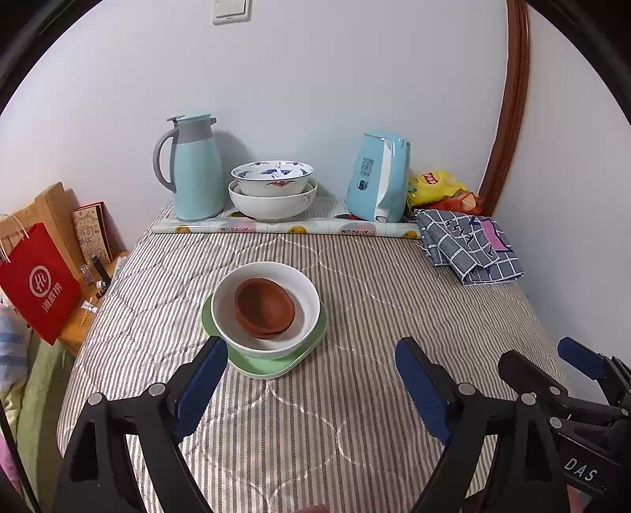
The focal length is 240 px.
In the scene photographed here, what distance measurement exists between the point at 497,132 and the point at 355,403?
2.766 ft

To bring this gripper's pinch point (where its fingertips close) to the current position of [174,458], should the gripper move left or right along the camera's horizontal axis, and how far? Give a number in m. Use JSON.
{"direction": "left", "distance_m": 0.037}

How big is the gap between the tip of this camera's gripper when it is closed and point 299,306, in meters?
0.16

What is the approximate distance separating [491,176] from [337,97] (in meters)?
0.54

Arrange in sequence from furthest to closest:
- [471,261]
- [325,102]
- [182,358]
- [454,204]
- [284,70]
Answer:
[454,204] → [325,102] → [284,70] → [471,261] → [182,358]

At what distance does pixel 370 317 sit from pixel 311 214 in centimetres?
30.2

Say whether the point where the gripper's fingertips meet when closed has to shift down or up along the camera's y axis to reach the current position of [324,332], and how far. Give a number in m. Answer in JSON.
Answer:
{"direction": "down", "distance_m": 0.035}

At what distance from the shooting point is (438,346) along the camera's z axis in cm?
31.5

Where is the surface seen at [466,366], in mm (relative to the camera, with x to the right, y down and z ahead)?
(229, 136, 289)

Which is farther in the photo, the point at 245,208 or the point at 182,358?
the point at 245,208

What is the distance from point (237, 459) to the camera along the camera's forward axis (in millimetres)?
193

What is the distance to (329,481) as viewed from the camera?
0.18 meters

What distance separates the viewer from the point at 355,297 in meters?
0.38

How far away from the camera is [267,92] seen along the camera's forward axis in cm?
44.8

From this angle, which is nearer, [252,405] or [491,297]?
[252,405]

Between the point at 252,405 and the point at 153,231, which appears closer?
the point at 252,405

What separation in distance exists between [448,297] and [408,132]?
0.45 metres

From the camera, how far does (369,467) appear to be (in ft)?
0.64

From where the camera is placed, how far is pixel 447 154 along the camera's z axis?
0.57m

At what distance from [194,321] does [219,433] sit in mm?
168

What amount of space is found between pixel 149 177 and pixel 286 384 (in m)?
0.66

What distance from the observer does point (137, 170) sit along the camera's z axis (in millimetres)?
520

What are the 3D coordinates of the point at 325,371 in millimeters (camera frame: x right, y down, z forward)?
(17, 120, 283)

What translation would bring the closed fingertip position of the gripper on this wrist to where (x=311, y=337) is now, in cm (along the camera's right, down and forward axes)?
(0.0, 3.9, 14.7)

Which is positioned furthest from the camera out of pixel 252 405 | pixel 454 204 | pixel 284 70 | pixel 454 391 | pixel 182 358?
pixel 454 204

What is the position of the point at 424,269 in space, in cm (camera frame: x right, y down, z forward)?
(22.2, -1.0, 44.4)

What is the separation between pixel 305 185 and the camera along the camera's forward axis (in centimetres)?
49.6
